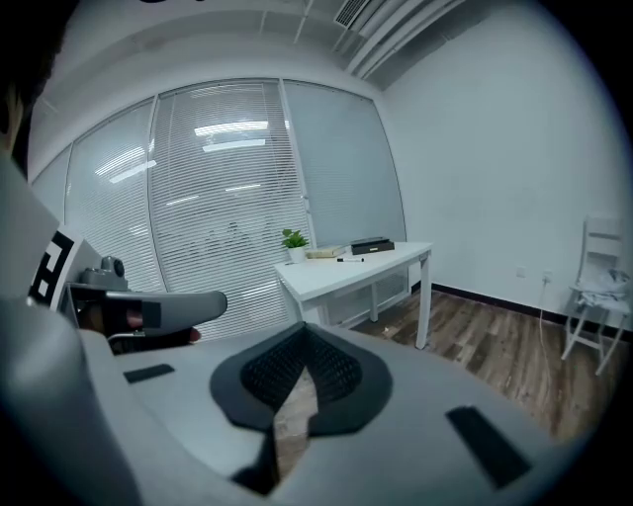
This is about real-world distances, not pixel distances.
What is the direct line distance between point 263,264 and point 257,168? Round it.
distance from point 263,264 to point 257,168 is roughly 66 cm

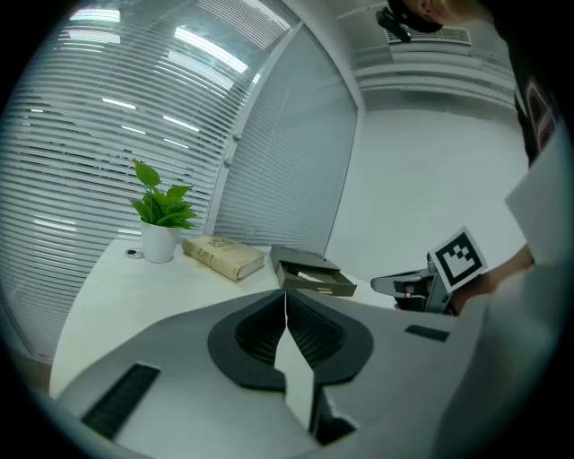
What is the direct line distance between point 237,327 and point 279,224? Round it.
distance from point 237,327 to point 279,224 is roughly 71 cm

